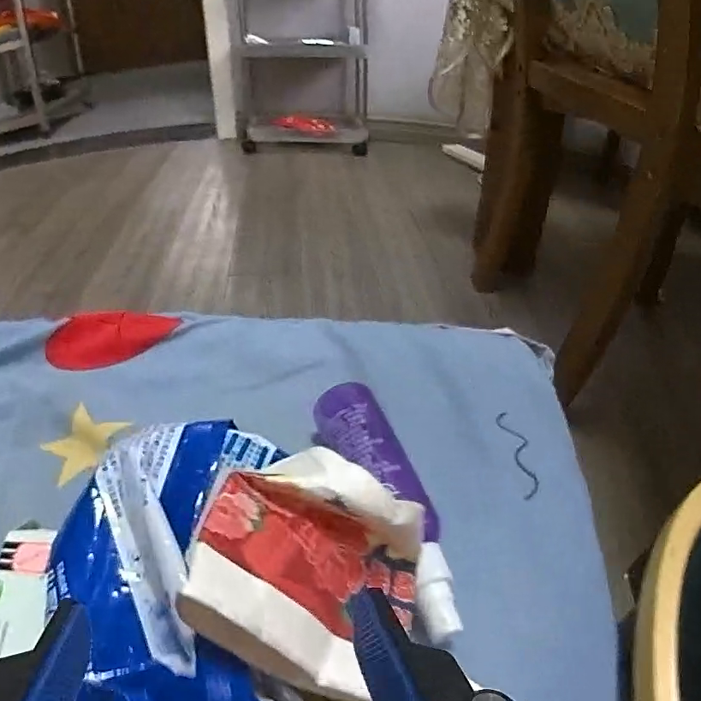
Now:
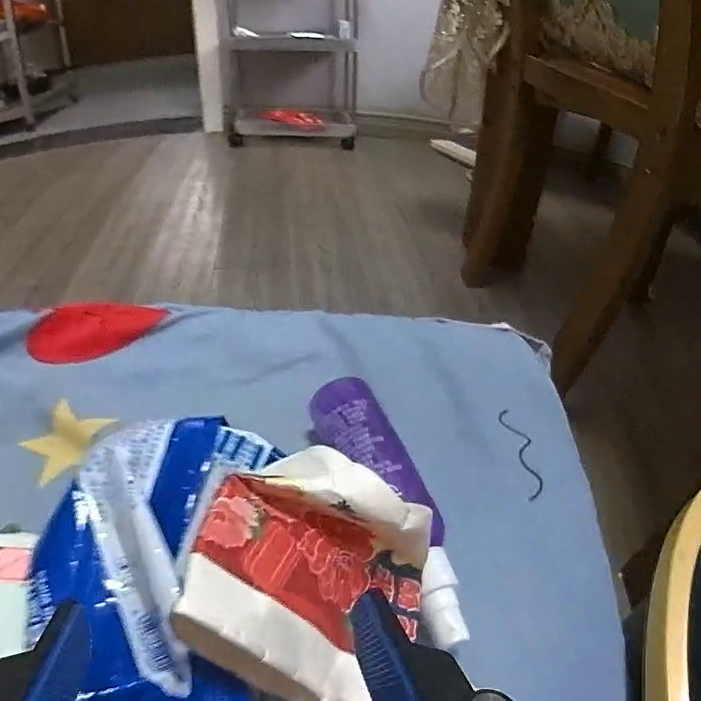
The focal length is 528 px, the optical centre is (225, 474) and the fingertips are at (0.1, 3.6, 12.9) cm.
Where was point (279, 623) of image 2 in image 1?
[278, 609]
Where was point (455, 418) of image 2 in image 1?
[455, 422]
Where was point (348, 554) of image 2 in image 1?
[344, 547]
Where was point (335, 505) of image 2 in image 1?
[329, 501]
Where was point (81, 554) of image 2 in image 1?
[97, 547]
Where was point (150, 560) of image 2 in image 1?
[160, 552]
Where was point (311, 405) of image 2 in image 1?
[316, 409]
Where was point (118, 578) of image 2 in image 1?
[132, 569]
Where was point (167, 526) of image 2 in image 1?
[176, 522]
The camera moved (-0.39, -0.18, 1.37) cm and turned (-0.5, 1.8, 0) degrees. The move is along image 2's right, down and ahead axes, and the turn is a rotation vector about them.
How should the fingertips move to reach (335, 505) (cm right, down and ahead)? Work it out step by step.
Match in image 1: (329, 501)
Lens distortion: small
Corrected for the turn = (329, 501) rotated by (0.5, -1.8, 0) degrees = (312, 496)
Parallax in x = 312 − 335 = -23 px
Pixels from centre = 312 − 225 = 87 px
Depth = (focal length × move right − pixels from centre × move ahead) ÷ parallax = (528 × (-0.39) − 87 × 1.37) ÷ (-23) = (-205.92 − 119.19) ÷ (-23) = -325.11 ÷ (-23) = 14.1 cm
Right of the camera = (x − centre x) × depth ÷ focal length = (335 − 225) × 14.1 ÷ 528 = 2.9 cm
Down from the camera = (y − centre y) × depth ÷ focal length = (505 − 474) × 14.1 ÷ 528 = 0.8 cm
Offset = (right, down, depth) − fingertips = (2.9, 0.8, 14.1) − (0.1, 3.6, 12.9) = (2.8, -2.8, 1.2) cm
Would closing now pinch that exact spot? no
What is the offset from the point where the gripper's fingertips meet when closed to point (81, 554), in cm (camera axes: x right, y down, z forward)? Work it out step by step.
Match in image 1: (97, 547)
Lens distortion: small
Corrected for the turn = (97, 547) rotated by (0.5, -1.8, 0) degrees = (79, 543)
Parallax in y = 543 − 554 = -11 px
Pixels from centre = 543 − 474 = 69 px
Depth = (focal length × move down − pixels from centre × move ahead) ÷ parallax = (528 × (-0.18) − 69 × 1.37) ÷ (-11) = (-95.04 − 94.53) ÷ (-11) = -189.57 ÷ (-11) = 17.2 cm
Right of the camera ≈ -4.9 cm
Down from the camera ≈ 2.7 cm
Offset = (right, down, depth) − fingertips = (-4.9, 2.7, 17.2) − (0.1, 3.6, 12.9) = (-5.0, -0.9, 4.3) cm
Would closing now pinch that exact spot? no
